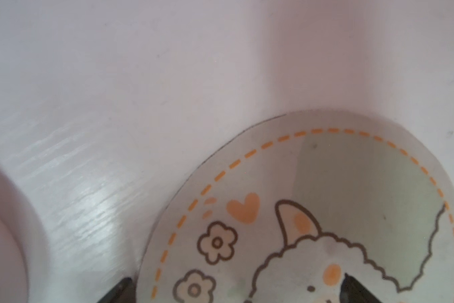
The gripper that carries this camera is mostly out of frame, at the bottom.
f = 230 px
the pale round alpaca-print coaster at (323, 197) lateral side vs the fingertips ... Right.
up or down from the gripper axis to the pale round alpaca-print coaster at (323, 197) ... Up.
